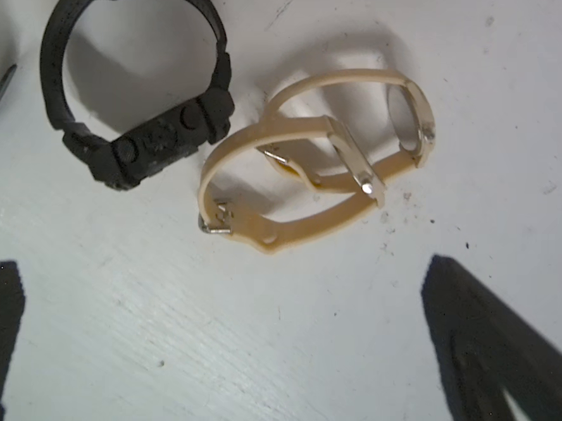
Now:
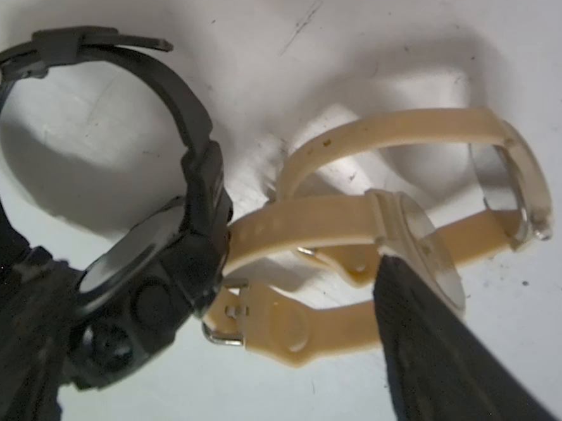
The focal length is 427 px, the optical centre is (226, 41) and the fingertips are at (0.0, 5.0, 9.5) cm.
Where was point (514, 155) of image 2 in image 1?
[411, 89]
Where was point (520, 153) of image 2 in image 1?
[414, 89]
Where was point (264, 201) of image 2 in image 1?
[250, 124]
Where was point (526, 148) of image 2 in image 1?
[417, 87]
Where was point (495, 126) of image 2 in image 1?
[399, 75]
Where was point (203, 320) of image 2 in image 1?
[199, 210]
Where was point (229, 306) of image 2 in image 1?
[220, 208]
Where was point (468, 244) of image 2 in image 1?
[390, 168]
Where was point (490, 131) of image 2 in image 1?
[396, 76]
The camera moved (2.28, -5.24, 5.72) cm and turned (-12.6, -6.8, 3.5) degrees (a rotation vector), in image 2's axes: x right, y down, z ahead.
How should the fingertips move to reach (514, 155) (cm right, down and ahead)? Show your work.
Same point in image 1: (411, 89)
Lens distortion: small
With the camera's turn undone = (411, 89) rotated by (12.6, 6.8, -3.5) degrees = (475, -19)
Parallax in y = -19 − 155 = -174 px
Pixels from centre = -19 − 41 = -60 px
Depth = (focal length × move down − pixels from centre × move ahead) / parallax = (427 × (-5.24) − (-60) × 5.72) / (-174) = (-2237.48 − (-343.2)) / (-174) = -1894.28 / (-174) = 10.9 cm
Right of the camera ≈ 7.4 cm
Down from the camera ≈ 2.7 cm
From the fingertips = (right, down, depth) − fingertips = (7.4, 2.7, 10.9) − (0.0, 5.0, 9.5) = (7.4, -2.3, 1.4) cm
Between the fingers? no
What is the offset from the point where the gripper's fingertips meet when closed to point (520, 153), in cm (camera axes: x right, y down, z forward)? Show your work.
Same point in image 1: (414, 89)
Lens distortion: small
With the camera's turn undone = (414, 89) rotated by (12.6, 6.8, -3.5) degrees = (479, -19)
Parallax in y = -19 − 153 = -172 px
Pixels from centre = -19 − 41 = -60 px
Depth = (focal length × move down − pixels from centre × move ahead) / parallax = (427 × (-5.24) − (-60) × 5.72) / (-172) = (-2237.48 − (-343.2)) / (-172) = -1894.28 / (-172) = 11.0 cm
Right of the camera ≈ 7.6 cm
Down from the camera ≈ 2.7 cm
From the fingertips = (right, down, depth) − fingertips = (7.6, 2.7, 11.0) − (0.0, 5.0, 9.5) = (7.6, -2.3, 1.5) cm
Between the fingers? no
